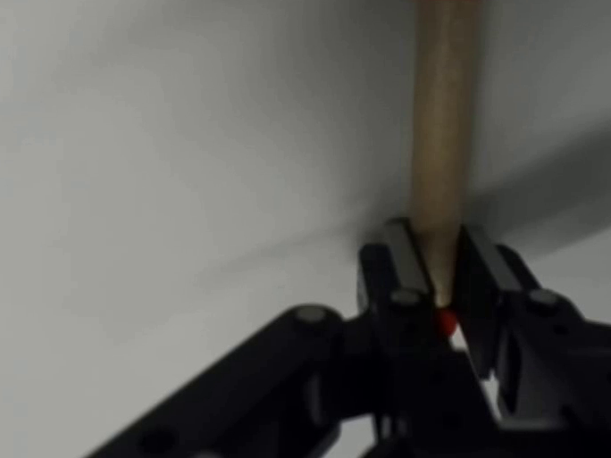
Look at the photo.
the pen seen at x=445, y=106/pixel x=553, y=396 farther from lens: The pen seen at x=445, y=106.
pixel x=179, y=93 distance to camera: 161 millimeters.
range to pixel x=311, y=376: 110 millimeters.
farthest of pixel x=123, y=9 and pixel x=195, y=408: Pixel x=123, y=9.
